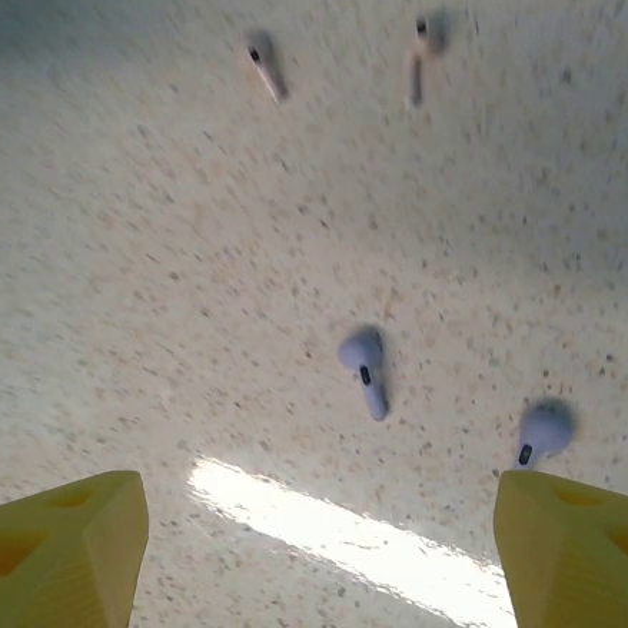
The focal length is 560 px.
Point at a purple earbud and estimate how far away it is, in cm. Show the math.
Pixel: (548, 427)
Opposite edges: (519, 432), (571, 440)
Span in pixels = √((571 - 519)² + (440 - 432)²) = 53 px
Actual span ≈ 1.7 cm
Depth = focal length × actual span / span in pixels = 560 × 1.7 / 53 = 18.0 cm
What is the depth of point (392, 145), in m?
0.223
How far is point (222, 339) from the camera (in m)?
0.250
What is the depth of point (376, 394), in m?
0.212
